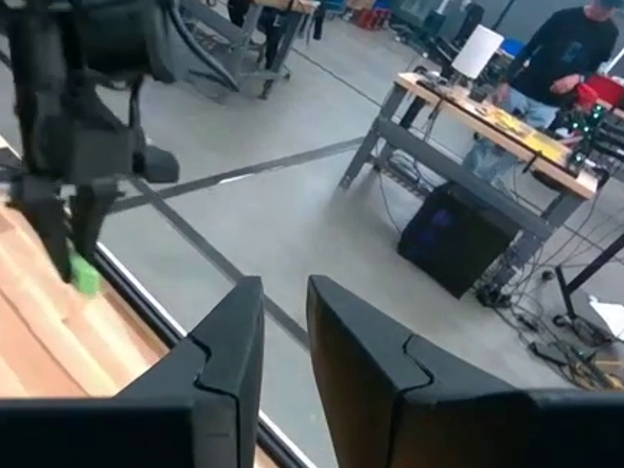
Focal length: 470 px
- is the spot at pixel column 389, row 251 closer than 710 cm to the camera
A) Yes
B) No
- A
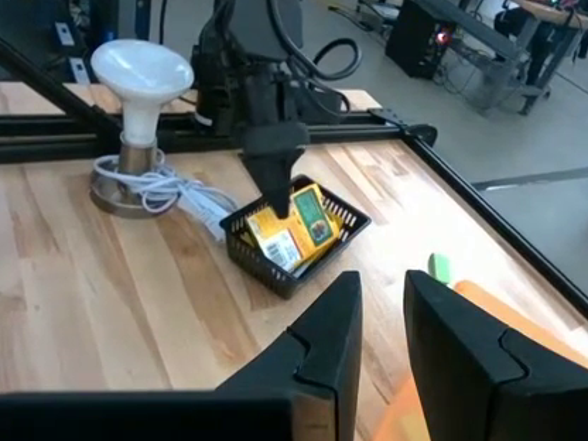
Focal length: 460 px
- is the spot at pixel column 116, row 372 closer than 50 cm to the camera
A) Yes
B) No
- A
